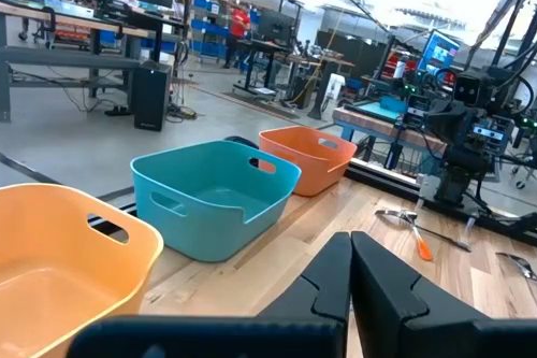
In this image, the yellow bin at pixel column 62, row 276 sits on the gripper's left.
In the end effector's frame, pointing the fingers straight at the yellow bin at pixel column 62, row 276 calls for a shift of 23.6 centimetres left and 12.0 centimetres down.
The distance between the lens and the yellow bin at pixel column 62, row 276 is 30.0 centimetres.
